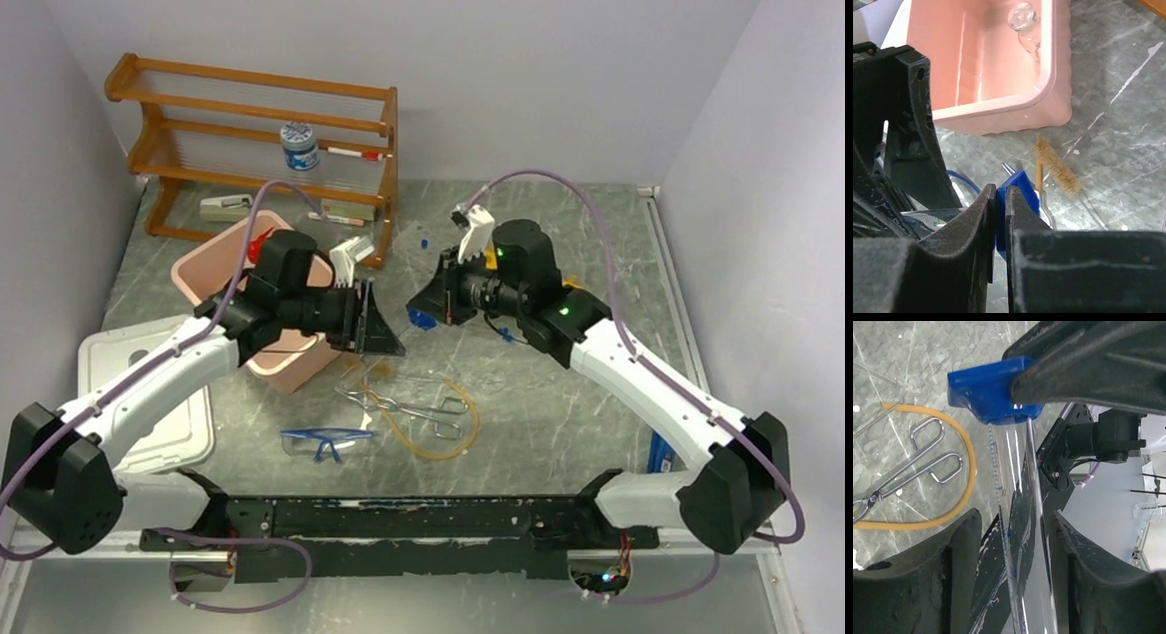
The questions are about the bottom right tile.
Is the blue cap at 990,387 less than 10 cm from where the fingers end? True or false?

true

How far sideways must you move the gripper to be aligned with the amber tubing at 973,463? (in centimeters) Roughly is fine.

7 cm left

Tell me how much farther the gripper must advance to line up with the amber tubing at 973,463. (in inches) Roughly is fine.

approx. 7 in

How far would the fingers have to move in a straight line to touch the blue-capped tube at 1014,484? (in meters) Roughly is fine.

approx. 0.03 m

